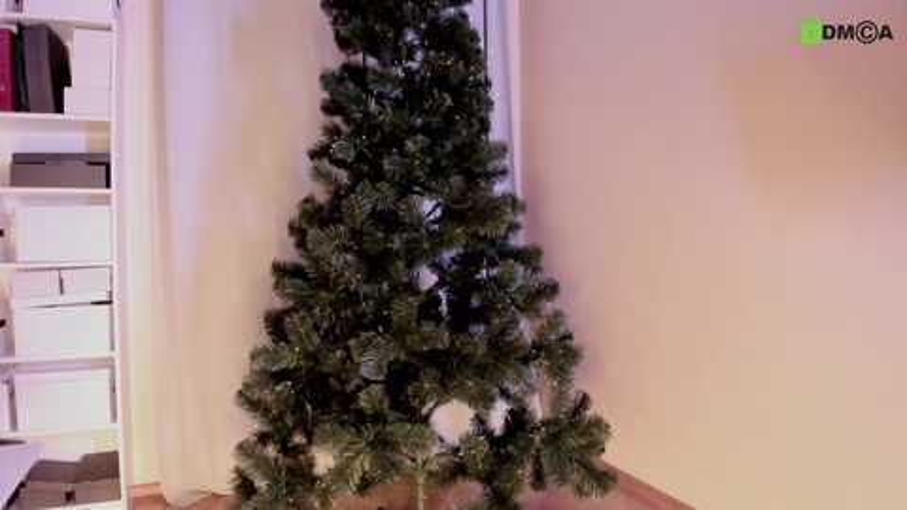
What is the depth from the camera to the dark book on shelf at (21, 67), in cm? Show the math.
Edge pixels: (18, 24), (22, 111)
Physical span parallel to the image plane ≈ 22.6 cm
Span in pixels = sqrt((22 - 18)^2 + (111 - 24)^2) = 87 px
Focal length ≈ 560 px
Distance from the camera = focal length * physical span / span in pixels = 560 * 22.6 / 87 = 145.5 cm
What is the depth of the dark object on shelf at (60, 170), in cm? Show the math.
Edge pixels: (10, 170), (110, 170)
Physical span parallel to the image plane ≈ 27.2 cm
Span in pixels = 110 - 10 = 100 px
Distance from the camera = focal length * physical span / span in pixels = 560 * 27.2 / 100 = 152.3 cm
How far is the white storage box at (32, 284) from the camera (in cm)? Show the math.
Edge pixels: (10, 285), (60, 282)
Physical span parallel to the image plane ≈ 13.2 cm
Span in pixels = sqrt((60 - 10)^2 + (285 - 282)^2) = 50 px
Distance from the camera = focal length * physical span / span in pixels = 560 * 13.2 / 50 = 147.8 cm
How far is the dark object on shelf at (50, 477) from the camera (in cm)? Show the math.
Edge pixels: (25, 476), (76, 478)
Physical span parallel to the image plane ≈ 14.6 cm
Span in pixels = sqrt((76 - 25)^2 + (478 - 476)^2) = 51 px
Distance from the camera = focal length * physical span / span in pixels = 560 * 14.6 / 51 = 160.3 cm
